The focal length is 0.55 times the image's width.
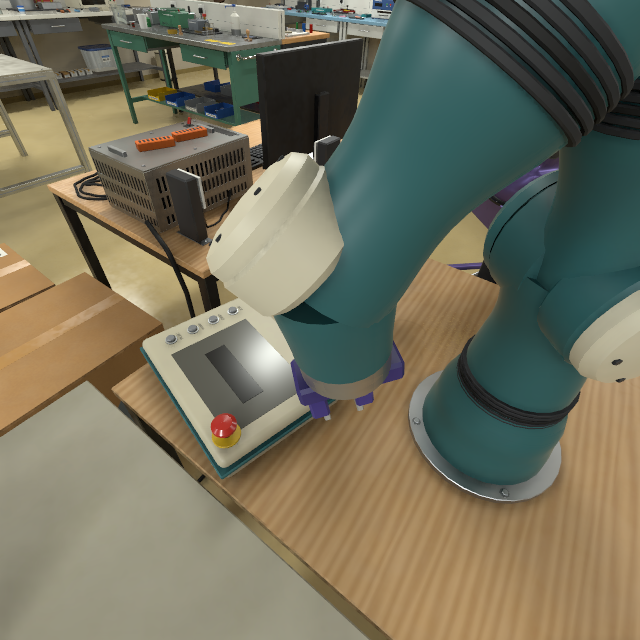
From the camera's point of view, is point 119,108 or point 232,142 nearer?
point 232,142

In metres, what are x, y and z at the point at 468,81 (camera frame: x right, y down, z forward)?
(0.071, -0.113, 0.174)

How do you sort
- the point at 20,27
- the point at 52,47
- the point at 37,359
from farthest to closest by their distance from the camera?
the point at 52,47, the point at 20,27, the point at 37,359

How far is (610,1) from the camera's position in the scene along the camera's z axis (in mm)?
148

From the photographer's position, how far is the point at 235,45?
279.2cm

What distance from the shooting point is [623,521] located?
0.52 meters

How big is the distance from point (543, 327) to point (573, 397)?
14.7 cm

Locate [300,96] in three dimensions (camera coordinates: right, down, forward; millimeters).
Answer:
(-64, -736, 1204)

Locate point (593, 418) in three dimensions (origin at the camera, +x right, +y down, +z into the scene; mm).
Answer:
(481, 173, 643)

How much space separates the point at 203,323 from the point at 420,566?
52.1cm

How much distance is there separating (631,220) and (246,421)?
49.6cm

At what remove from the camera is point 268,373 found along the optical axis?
2.021 ft

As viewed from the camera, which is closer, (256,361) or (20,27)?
(256,361)

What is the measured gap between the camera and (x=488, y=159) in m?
0.20

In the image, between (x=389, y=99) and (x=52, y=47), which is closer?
(x=389, y=99)

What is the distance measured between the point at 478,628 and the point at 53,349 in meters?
1.16

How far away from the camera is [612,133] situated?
239 mm

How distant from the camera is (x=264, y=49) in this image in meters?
3.01

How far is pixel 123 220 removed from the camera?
107.4cm

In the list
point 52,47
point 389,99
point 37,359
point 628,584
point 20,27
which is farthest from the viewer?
point 52,47

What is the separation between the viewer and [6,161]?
3.18 meters

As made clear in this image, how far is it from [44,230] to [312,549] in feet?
9.12

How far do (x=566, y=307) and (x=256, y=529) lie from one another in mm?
1163
